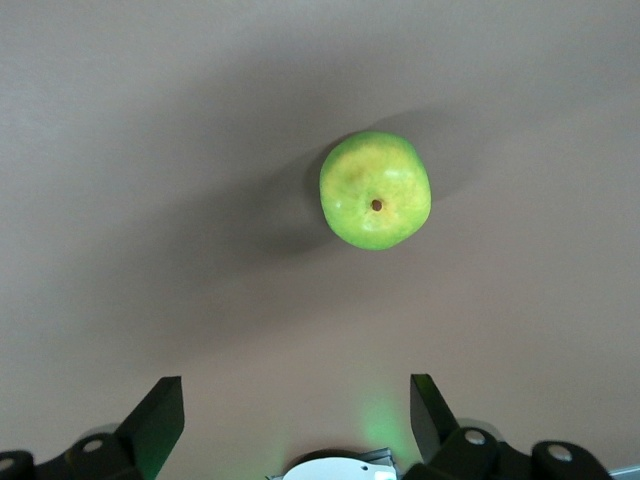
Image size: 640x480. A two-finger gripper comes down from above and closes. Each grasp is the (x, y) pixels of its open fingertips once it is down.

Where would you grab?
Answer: [[314, 207], [433, 166]]

